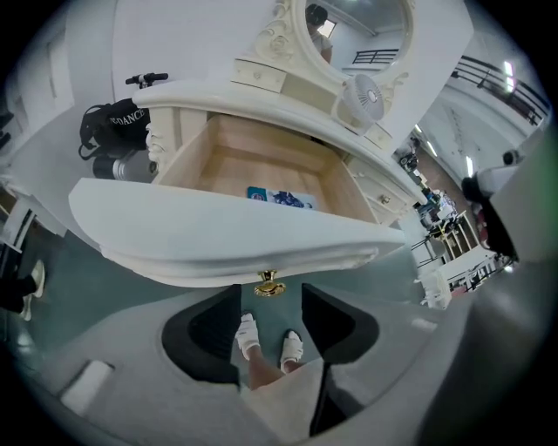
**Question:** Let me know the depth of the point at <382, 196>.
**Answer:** Approx. 37.6 centimeters

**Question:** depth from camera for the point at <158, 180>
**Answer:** Approx. 10.1 centimeters

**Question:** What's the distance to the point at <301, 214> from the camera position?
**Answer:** Approx. 9.7 centimeters

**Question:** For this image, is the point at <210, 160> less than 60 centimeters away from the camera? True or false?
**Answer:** True

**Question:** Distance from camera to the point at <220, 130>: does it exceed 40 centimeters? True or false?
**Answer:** False

